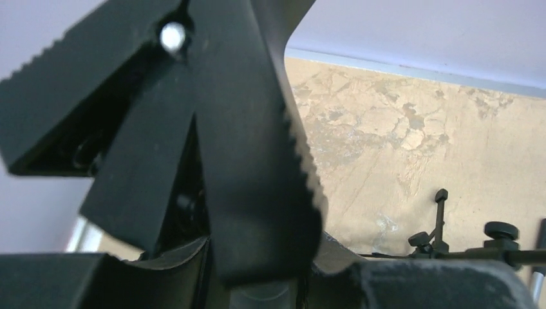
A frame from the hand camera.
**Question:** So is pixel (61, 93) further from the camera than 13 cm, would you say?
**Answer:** No

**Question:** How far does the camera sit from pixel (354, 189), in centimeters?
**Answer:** 37.7 cm or so.

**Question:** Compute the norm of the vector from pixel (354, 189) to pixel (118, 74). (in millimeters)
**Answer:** ~337 mm

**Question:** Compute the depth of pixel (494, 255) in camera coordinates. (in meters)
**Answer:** That's 0.206 m.

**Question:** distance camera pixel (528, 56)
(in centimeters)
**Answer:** Maybe 42.6 cm.

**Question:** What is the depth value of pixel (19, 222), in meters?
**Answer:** Roughly 0.292 m from the viewpoint.

